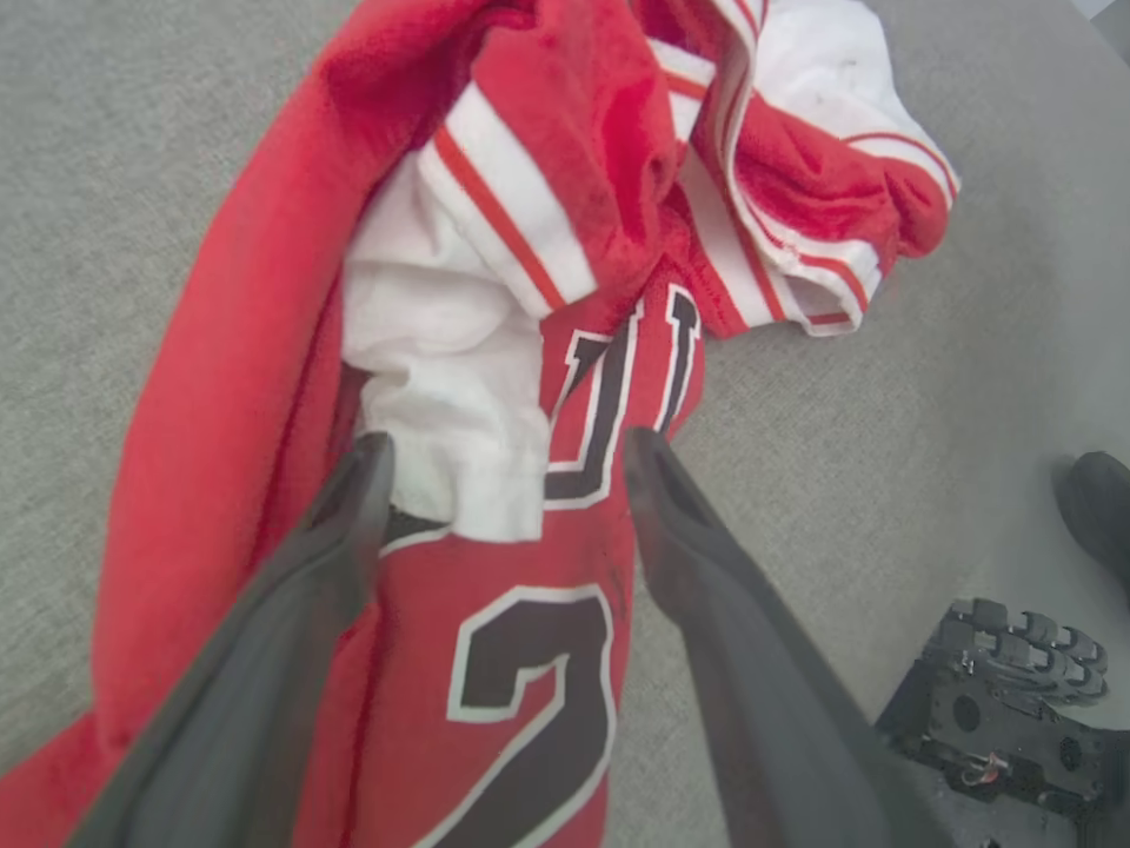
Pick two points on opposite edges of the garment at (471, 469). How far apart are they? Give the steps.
Physical size ≈ 10.8 cm
Edges: (179, 303), (633, 561)
Size in the image = √((633 − 179)² + (561 − 303)²) = 522 px
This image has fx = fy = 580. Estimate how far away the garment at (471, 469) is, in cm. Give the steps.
Depth = focal length × physical size / size in the image = 580 × 10.8 / 522 = 12.0 cm
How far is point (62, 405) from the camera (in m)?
0.135
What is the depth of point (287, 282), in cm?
10.0
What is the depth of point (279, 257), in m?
0.099
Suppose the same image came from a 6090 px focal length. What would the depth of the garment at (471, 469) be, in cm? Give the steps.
Depth = focal length × physical size / size in the image = 6090 × 10.8 / 522 = 126.0 cm
